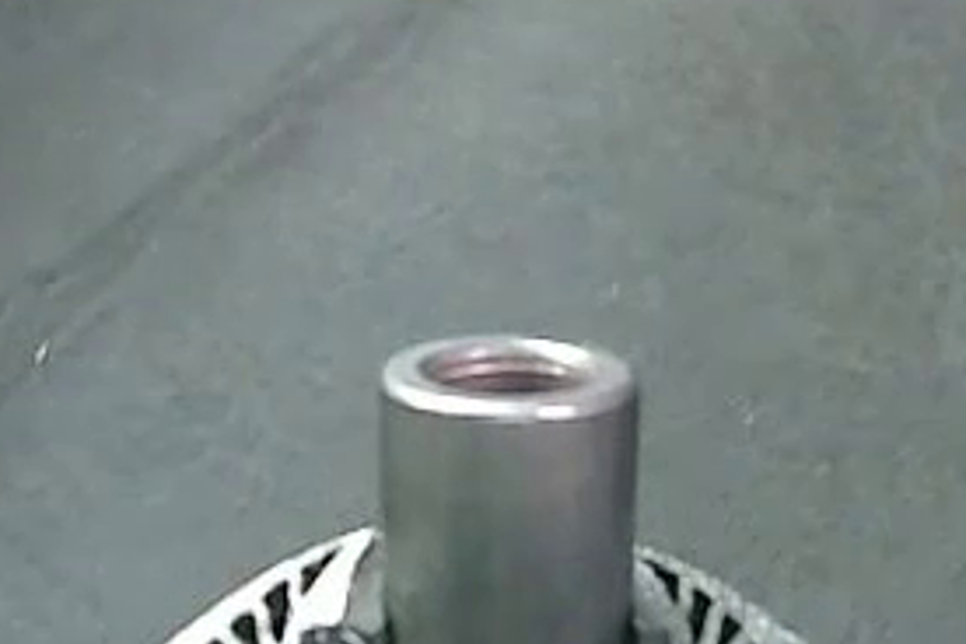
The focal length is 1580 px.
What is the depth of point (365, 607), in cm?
12.4
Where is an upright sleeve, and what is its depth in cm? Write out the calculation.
Location: (512, 502)
Opposite edges: (382, 593), (630, 607)
Size in the image = √((630 − 382)² + (607 − 593)²) = 248 px
Real size ≈ 1.9 cm
Depth = focal length × real size ÷ size in the image = 1580 × 1.9 ÷ 248 = 12.1 cm
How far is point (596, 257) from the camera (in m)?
0.30
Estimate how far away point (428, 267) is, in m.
0.30
